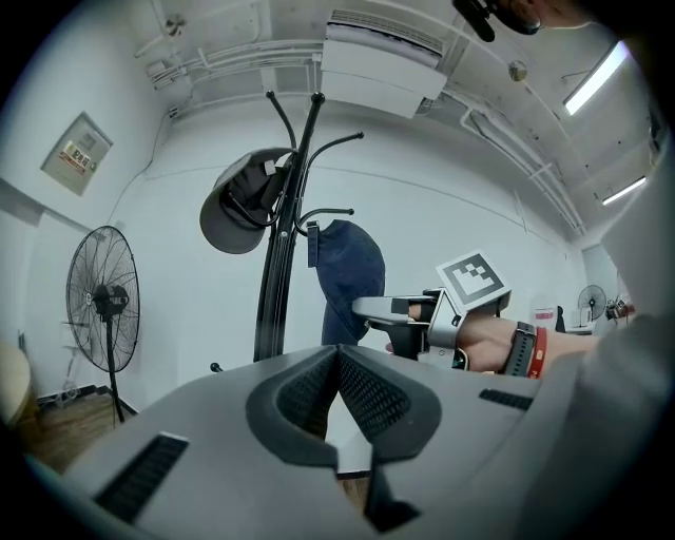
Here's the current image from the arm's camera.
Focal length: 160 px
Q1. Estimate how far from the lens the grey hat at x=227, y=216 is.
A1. Estimated at 9.2 inches.

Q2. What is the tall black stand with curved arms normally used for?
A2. It is normally used for hanging up things such as coats, hats and bags.

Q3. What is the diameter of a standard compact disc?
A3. A standard compact disc is 12 cm in diameter.

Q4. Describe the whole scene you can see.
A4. A black coat stand with headwear on it stands in a white-walled room, and a person's arm with a hand-held gripper reaches in from the right. There is a black fan on the left, and pipes, an air-conditioning unit and strip lights overhead. The jaws of your own gripper are at the bottom of the view.

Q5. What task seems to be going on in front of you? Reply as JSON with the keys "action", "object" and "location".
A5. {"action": "hanging up or taking down", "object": "dark blue cap", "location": "black coat stand"}

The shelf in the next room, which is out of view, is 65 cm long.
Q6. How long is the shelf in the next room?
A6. The shelf in the next room is 65 cm long.

